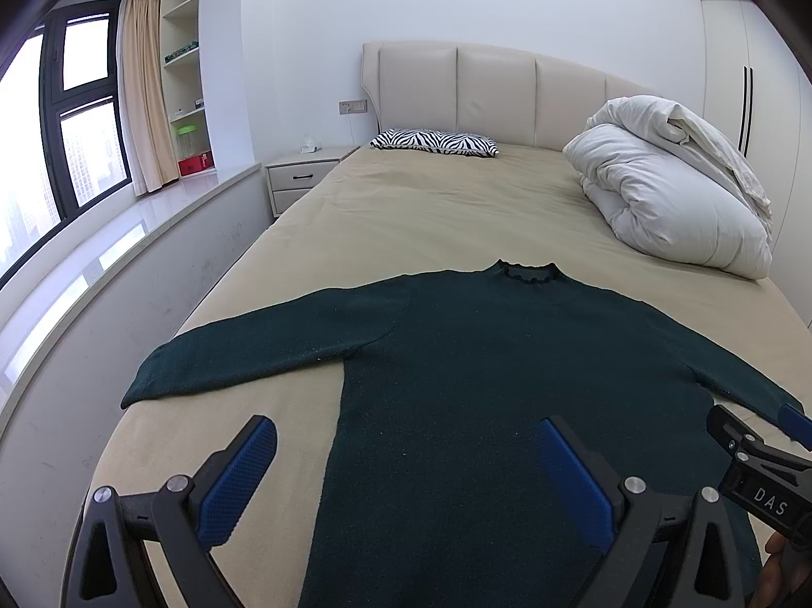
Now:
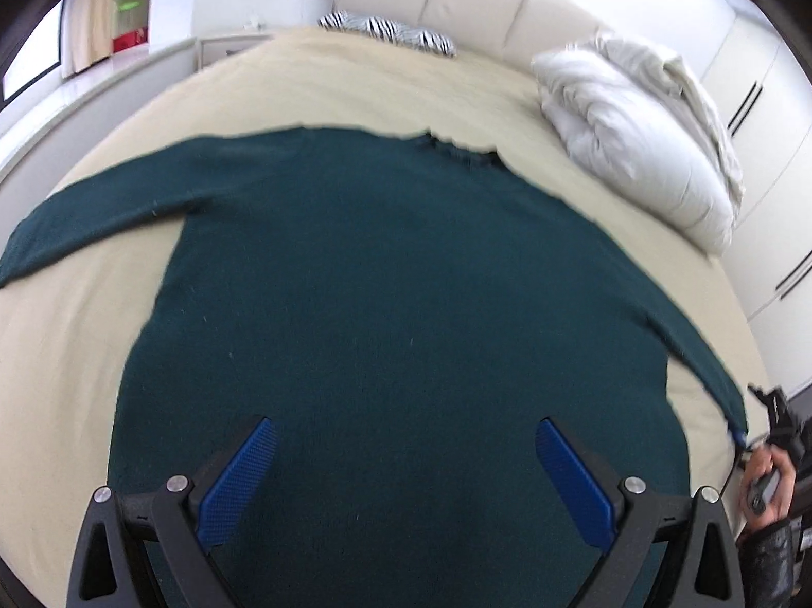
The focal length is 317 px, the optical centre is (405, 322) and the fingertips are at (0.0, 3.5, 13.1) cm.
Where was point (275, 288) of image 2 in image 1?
[424, 409]
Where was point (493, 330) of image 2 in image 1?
[570, 415]
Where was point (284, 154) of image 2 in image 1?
[400, 303]
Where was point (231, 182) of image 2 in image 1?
[370, 332]
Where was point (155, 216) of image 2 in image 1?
[319, 360]
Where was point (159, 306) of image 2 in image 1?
[343, 426]
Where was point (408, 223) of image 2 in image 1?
[503, 350]
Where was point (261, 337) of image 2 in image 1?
[422, 442]
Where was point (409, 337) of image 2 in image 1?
[515, 430]
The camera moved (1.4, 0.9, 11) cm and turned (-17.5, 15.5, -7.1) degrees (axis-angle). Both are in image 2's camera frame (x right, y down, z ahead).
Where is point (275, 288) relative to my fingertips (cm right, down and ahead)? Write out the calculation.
Same point in image 1: (424, 409)
Lens distortion: too large to triangulate
Depth by eye ≈ 17.6 cm
Right of the camera ≈ -7.7 cm
Down from the camera ≈ -2.0 cm
From the fingertips = (right, down, depth) - fingertips = (-7.7, -2.0, 17.6) - (0.0, 3.5, 13.1) = (-7.7, -5.5, 4.5) cm
Would the fingertips close on that exact spot? no
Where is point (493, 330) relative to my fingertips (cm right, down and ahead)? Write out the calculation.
Same point in image 1: (570, 415)
Lens distortion: too large to triangulate
Depth by eye ≈ 20.3 cm
Right of the camera ≈ 5.8 cm
Down from the camera ≈ 0.5 cm
From the fingertips = (right, down, depth) - fingertips = (5.8, 0.5, 20.3) - (0.0, 3.5, 13.1) = (5.8, -3.0, 7.2) cm
Would the fingertips close on that exact spot? no
